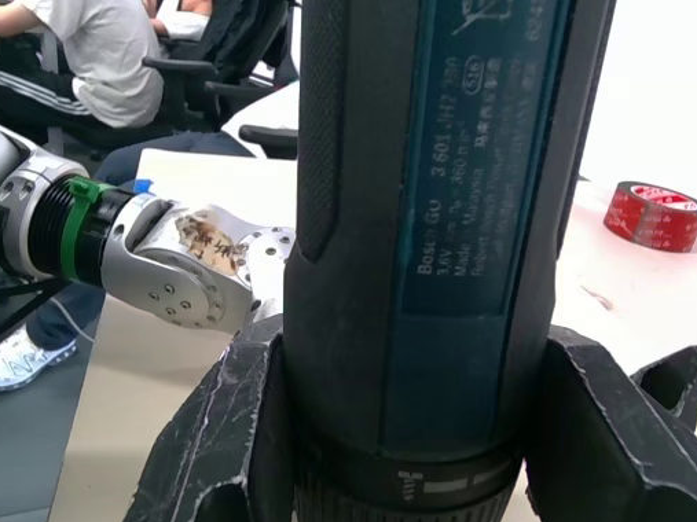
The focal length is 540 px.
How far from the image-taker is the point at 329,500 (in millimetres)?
79

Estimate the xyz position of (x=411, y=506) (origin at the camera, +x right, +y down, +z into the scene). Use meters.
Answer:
(0.009, 0.034, 0.074)

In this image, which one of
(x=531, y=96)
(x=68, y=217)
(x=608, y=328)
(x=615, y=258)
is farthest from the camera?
(x=615, y=258)

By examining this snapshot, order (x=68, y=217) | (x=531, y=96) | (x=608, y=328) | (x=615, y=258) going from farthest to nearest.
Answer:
(x=615, y=258), (x=608, y=328), (x=68, y=217), (x=531, y=96)

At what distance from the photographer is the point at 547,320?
70mm

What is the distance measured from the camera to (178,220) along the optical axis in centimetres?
28.1

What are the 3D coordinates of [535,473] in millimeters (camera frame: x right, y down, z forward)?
(28, 31, 78)

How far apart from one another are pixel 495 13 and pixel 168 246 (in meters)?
0.237

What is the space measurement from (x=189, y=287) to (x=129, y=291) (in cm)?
3.2

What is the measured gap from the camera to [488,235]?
6.0 centimetres

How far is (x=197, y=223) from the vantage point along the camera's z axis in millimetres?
281

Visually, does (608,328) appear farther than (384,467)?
Yes

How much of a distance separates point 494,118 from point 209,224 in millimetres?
243

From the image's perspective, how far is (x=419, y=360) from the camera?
0.065 m

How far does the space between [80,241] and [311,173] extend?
0.243 m

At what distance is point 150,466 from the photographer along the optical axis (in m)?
0.062

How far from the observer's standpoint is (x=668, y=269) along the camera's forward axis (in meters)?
0.554

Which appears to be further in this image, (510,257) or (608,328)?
(608,328)

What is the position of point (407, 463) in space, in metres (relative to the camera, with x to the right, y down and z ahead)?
(0.008, 0.027, 0.071)

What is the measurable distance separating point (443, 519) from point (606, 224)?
25.41 inches

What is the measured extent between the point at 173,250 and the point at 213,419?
217mm

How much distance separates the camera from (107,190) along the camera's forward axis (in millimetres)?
286

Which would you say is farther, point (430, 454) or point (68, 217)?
point (68, 217)
